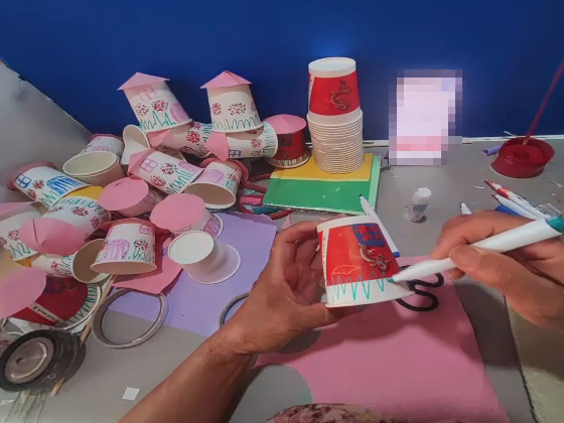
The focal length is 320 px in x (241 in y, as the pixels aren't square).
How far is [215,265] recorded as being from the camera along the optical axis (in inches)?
15.10

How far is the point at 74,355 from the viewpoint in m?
0.374

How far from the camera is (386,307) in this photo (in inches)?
14.06

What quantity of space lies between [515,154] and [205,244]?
431 millimetres

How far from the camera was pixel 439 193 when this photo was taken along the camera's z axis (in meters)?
0.434

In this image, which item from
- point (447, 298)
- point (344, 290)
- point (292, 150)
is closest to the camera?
point (344, 290)

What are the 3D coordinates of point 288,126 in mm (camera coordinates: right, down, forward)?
(9, -157, 434)

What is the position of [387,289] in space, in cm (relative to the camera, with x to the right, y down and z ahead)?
(7.7, 7.5, 23.5)

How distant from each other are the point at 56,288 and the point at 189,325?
0.511 feet

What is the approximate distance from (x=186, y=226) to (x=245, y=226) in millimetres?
90

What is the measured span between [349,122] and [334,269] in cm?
26.9

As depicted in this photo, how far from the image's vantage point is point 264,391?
0.330 metres

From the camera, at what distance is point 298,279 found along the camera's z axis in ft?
1.003

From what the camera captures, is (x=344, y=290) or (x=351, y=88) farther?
(x=351, y=88)

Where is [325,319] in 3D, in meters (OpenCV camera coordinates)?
(0.035, 0.114, 0.264)

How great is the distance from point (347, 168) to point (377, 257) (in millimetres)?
246

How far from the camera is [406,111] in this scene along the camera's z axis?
40.1 cm

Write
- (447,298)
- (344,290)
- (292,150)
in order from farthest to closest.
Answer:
(292,150) > (447,298) > (344,290)

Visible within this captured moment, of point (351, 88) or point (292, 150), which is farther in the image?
point (292, 150)

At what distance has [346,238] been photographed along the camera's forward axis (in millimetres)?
254

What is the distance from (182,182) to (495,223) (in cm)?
35.3

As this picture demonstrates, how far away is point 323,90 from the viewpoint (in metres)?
0.353
